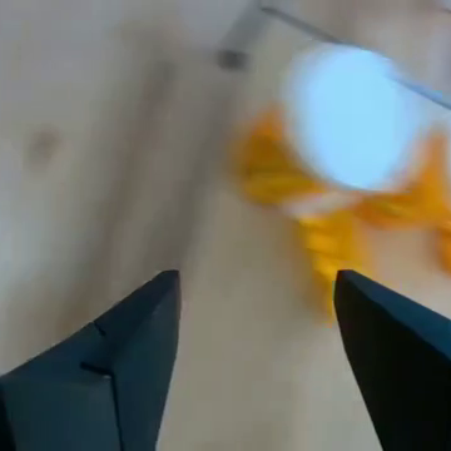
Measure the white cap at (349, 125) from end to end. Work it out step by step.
Actual size ≈ 4.4 cm
Edges: (344, 186), (357, 48)
Apparent size = √((357 - 344)² + (186 - 48)²) = 139 px
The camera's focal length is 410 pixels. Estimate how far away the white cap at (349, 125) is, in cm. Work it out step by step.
Depth = focal length · actual size / apparent size = 410 · 4.4 / 139 = 13.0 cm
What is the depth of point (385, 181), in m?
0.13
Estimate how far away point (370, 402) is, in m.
0.09
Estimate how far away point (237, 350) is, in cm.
17.6
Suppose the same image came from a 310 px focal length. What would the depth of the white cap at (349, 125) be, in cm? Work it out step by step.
Depth = focal length · actual size / apparent size = 310 · 4.4 / 139 = 9.8 cm
